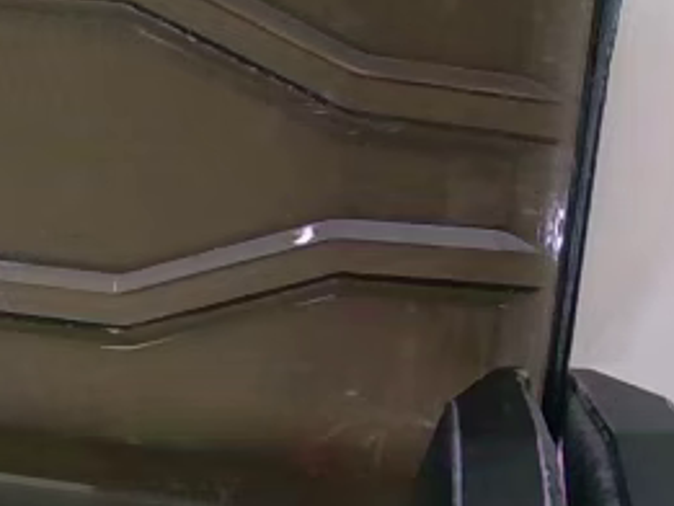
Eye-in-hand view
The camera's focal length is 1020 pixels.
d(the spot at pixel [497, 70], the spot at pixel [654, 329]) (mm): 34
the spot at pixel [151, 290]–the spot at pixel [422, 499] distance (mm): 43
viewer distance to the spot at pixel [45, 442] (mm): 112
